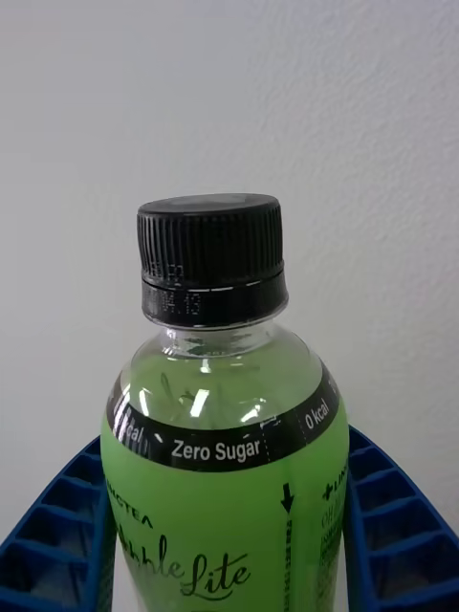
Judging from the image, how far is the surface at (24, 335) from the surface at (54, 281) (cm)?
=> 6.6 centimeters
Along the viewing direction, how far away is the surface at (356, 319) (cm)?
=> 29.5 centimeters
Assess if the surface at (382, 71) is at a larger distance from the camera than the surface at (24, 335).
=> no
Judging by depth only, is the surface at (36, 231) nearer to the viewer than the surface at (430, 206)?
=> no
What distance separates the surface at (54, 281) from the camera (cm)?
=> 34.4 centimeters
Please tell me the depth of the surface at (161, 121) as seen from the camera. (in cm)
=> 30.3 centimeters
